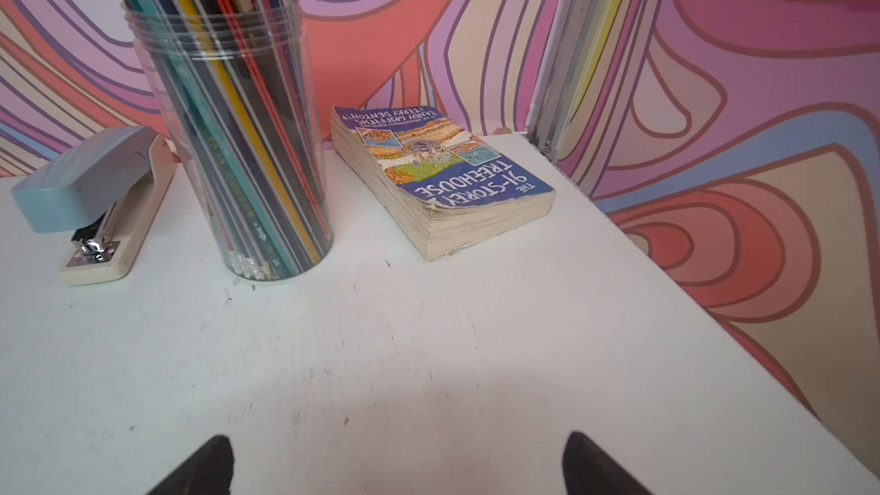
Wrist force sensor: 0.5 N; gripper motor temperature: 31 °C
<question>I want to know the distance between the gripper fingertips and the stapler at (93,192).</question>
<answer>0.253 m</answer>
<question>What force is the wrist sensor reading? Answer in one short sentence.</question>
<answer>The wrist force sensor is reading 0.5 N.</answer>
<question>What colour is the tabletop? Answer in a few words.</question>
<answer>White with dark specks</answer>
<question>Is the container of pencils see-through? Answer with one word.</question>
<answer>Yes</answer>
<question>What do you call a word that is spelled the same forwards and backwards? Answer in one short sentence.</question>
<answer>It is called a palindrome.</answer>
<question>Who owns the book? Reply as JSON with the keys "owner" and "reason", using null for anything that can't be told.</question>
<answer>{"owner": null, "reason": "The photo can't show who owns the book."}</answer>
